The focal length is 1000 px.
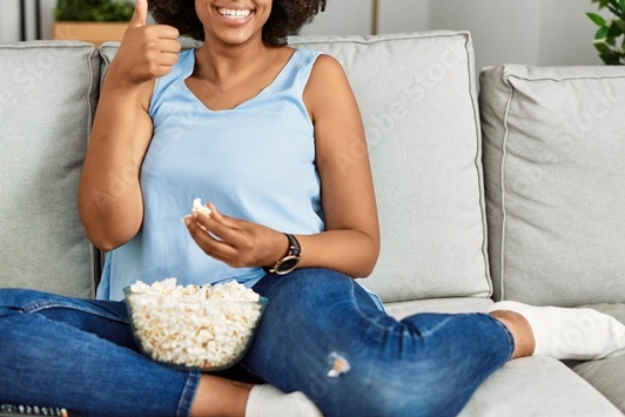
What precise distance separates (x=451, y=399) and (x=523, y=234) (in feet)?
1.88

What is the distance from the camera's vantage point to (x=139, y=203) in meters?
1.48

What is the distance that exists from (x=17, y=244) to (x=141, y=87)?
0.33m

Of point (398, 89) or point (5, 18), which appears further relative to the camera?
point (5, 18)

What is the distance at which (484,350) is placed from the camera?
4.32ft

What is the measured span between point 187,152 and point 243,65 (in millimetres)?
190

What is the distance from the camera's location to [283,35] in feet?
5.43

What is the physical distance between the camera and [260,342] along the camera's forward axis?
131cm

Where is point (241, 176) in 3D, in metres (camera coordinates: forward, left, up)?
(1.45, 0.10, 0.05)

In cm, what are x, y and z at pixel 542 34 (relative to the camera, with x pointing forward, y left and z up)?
(292, -67, 51)

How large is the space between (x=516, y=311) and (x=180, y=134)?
1.84ft

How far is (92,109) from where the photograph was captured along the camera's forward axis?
1.68 meters

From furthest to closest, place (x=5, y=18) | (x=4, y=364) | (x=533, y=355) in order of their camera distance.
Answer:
1. (x=5, y=18)
2. (x=533, y=355)
3. (x=4, y=364)

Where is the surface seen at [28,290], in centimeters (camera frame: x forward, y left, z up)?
(136, 39, -11)

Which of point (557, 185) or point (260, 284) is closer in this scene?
point (260, 284)

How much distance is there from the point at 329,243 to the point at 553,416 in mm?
369

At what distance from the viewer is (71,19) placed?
143 inches

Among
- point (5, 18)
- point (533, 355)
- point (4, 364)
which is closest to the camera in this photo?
point (4, 364)

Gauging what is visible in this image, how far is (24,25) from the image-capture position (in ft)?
12.2

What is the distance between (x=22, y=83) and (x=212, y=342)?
66 centimetres

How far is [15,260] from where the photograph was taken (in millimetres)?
1600

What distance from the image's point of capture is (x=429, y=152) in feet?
5.55
